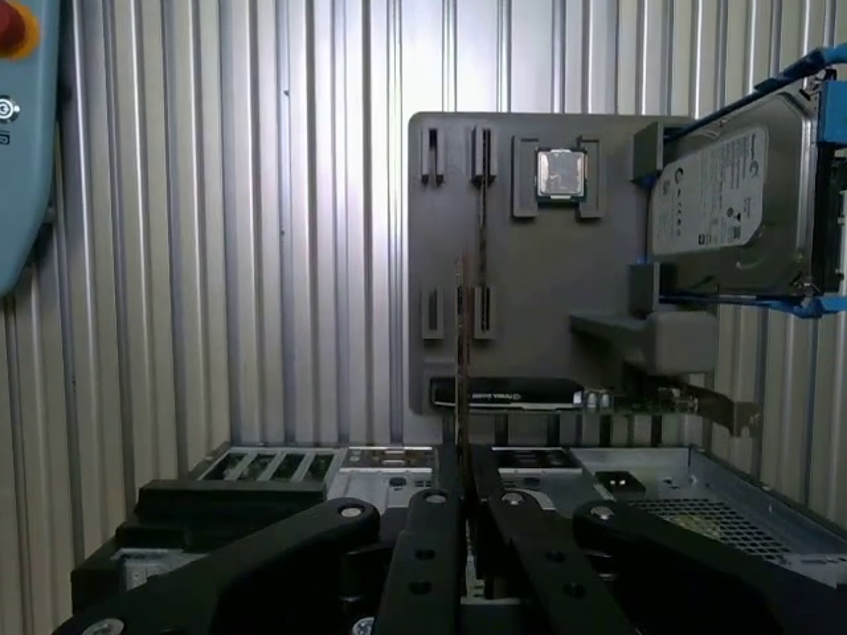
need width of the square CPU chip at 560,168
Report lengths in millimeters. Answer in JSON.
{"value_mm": 33}
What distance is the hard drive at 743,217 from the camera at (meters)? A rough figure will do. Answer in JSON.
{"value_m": 0.27}
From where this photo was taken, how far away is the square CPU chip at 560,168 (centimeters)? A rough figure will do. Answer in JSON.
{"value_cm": 36}
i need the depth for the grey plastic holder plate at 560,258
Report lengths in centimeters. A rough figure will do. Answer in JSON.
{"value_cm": 37}
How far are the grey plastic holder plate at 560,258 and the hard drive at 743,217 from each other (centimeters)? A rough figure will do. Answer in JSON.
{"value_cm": 12}
